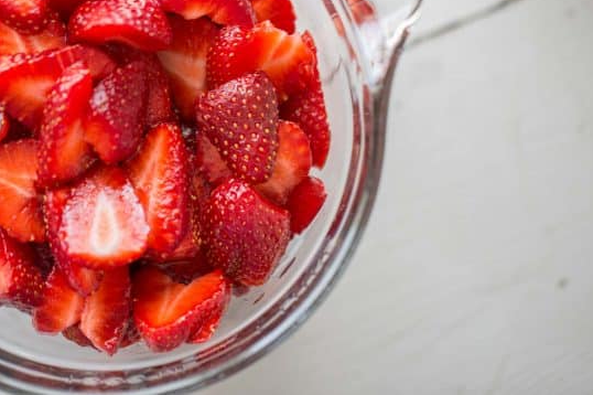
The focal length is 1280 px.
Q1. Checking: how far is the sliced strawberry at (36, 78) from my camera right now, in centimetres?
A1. That's 40.9 centimetres.

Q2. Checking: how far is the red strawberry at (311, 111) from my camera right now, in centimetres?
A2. That's 44.5 centimetres.

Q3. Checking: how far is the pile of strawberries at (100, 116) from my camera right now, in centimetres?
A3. That's 41.0 centimetres.

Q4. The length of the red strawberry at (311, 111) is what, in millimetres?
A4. 47 millimetres or so.

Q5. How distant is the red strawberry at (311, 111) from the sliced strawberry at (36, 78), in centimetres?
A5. Approximately 9.8 centimetres.

